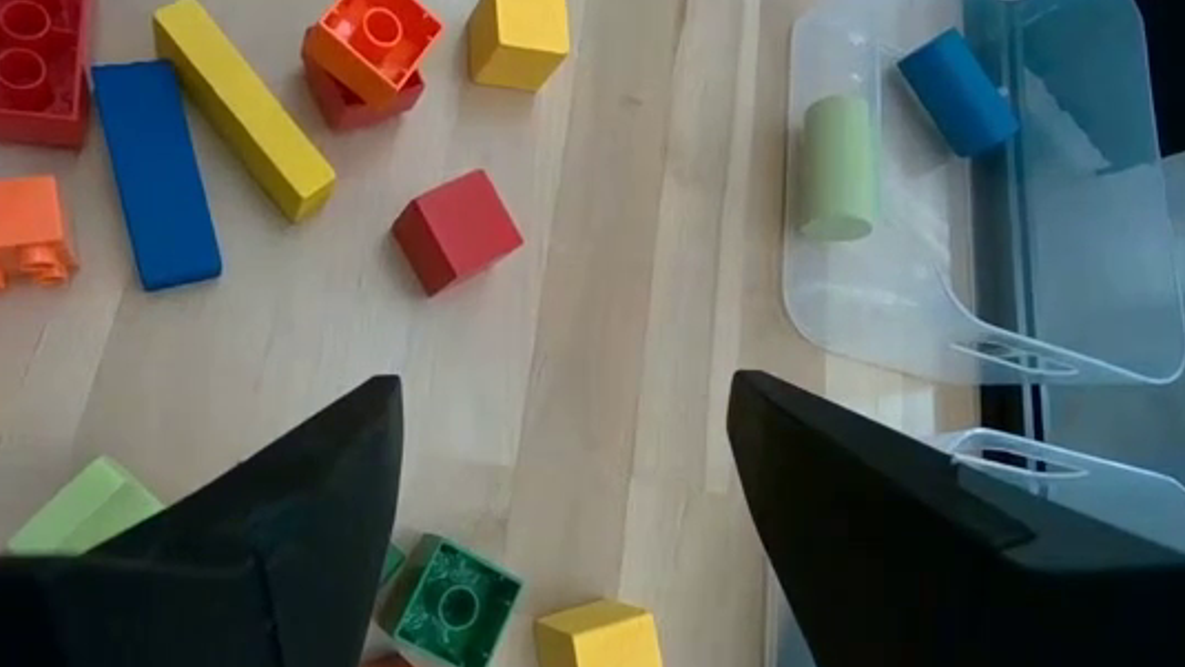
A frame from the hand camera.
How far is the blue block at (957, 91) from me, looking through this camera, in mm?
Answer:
About 363 millimeters.
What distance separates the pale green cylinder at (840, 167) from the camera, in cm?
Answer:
About 31.3 centimeters.
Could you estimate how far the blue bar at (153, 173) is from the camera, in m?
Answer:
About 0.225 meters.
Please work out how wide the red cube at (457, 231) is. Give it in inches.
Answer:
About 1.6 inches.
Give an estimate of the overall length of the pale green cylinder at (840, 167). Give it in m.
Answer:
About 0.066 meters.
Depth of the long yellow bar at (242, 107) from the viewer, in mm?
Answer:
About 230 millimeters.
